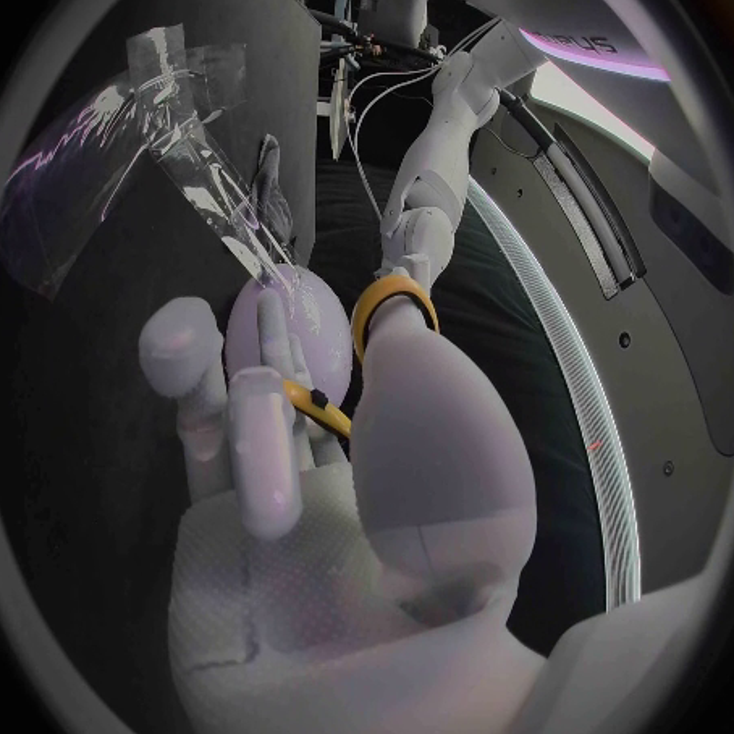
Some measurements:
Which is further off, the balloon @ (322, 325) or the point at (479, 167)? Reply in plain English. The point at (479, 167) lies farther out.
the depth at the point at (374, 134) in meters? Reply in plain English. 1.97 meters from the camera.
Is the point at (514, 296) located more distant from the camera compared to the point at (181, 492)? (Y/N) Y
farther from camera: the point at (162, 403) or the point at (450, 301)? Reply in plain English. The point at (450, 301) sits farther back.
At what distance from the camera does the point at (498, 311) appear in meters? Reply in plain English. It's roughly 1.31 meters from the lens.
